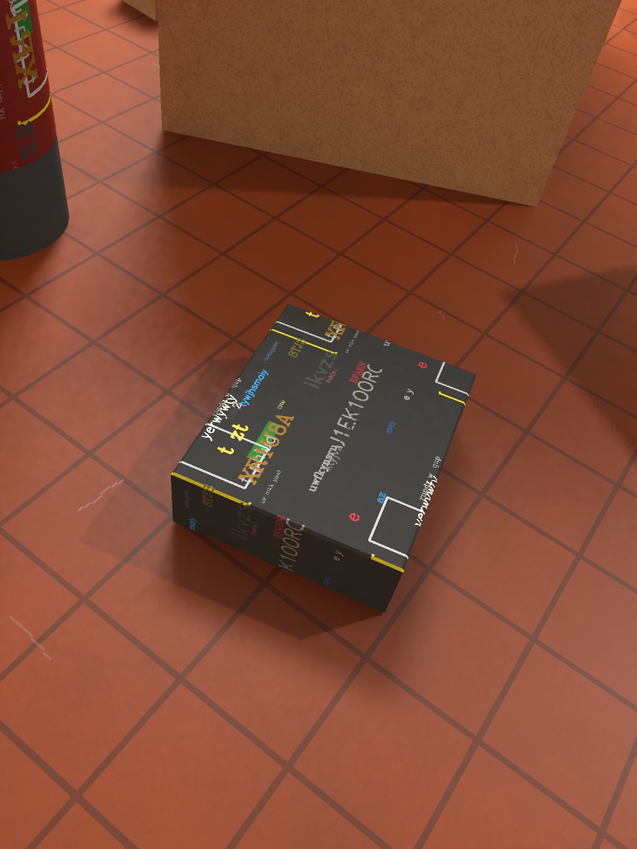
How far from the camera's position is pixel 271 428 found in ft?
0.76

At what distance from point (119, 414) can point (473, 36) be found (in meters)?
0.23

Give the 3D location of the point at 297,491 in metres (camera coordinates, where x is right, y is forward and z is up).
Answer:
(-0.006, 0.219, -0.020)

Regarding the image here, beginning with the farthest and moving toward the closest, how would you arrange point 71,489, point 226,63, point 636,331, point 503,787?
point 226,63
point 636,331
point 71,489
point 503,787

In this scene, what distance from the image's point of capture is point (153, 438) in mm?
258

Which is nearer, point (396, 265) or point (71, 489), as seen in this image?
point (71, 489)

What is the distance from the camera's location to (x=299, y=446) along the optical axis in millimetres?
229

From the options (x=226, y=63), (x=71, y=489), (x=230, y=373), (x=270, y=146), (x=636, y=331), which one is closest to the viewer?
(x=71, y=489)

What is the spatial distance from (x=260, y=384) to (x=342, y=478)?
0.147 feet

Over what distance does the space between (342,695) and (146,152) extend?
0.931ft

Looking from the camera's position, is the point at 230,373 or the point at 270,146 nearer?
the point at 230,373

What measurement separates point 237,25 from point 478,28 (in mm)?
110

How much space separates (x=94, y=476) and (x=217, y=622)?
6.7 cm

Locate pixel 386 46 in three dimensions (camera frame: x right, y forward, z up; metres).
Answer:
(0.031, 0.336, 0.173)

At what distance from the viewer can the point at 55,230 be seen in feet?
1.03

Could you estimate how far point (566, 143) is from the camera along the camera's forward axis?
43.2cm

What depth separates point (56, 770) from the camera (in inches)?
7.40

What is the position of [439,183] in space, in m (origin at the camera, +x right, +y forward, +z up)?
(0.063, 0.383, 0.126)

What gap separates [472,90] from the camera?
0.34 metres

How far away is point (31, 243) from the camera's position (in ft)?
1.01

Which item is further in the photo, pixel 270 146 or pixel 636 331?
pixel 270 146

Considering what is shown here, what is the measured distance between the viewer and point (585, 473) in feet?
0.90
